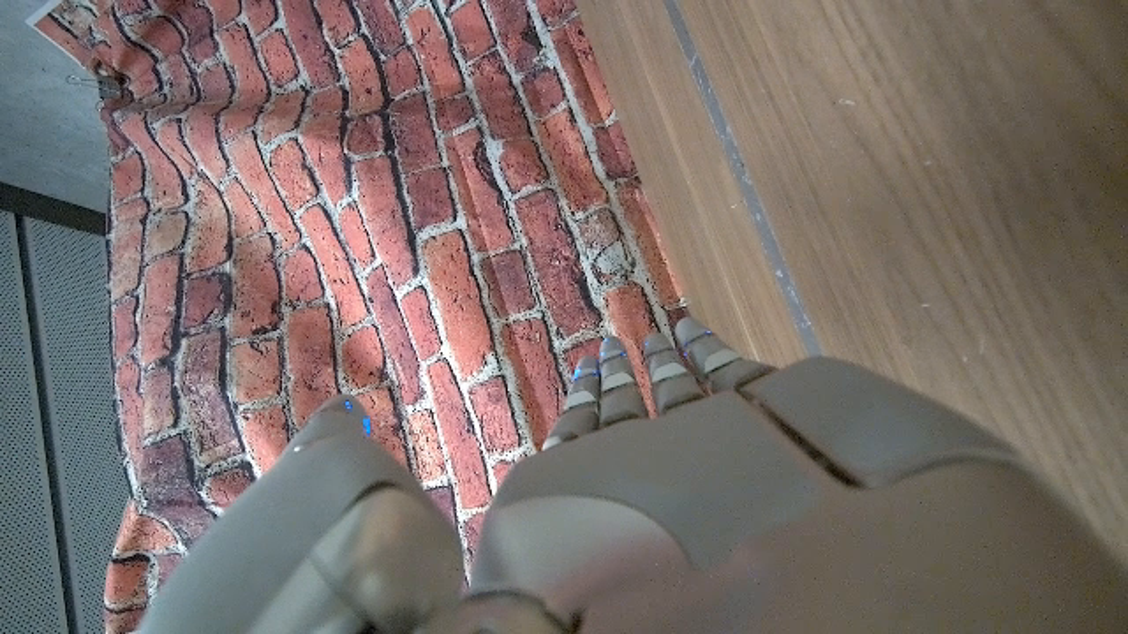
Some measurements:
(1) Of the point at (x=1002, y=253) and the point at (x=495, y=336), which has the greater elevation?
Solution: the point at (x=495, y=336)
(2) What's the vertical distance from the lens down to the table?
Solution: 0.130 m
